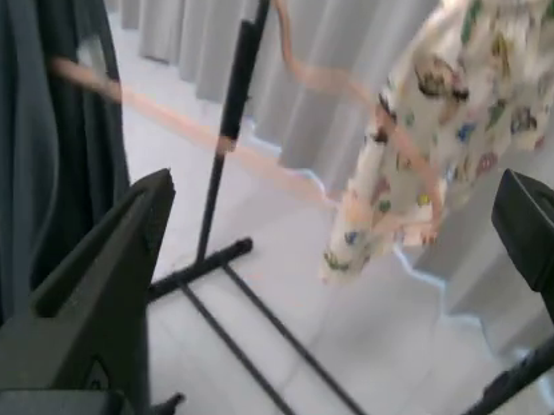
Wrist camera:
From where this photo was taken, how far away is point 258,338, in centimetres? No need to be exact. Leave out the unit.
114
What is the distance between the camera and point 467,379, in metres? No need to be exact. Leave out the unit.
1.19
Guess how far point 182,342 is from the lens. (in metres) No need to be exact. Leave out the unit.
1.09
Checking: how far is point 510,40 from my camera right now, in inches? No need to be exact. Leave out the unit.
18
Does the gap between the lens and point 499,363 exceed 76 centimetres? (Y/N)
Y
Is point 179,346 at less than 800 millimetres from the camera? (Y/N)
N
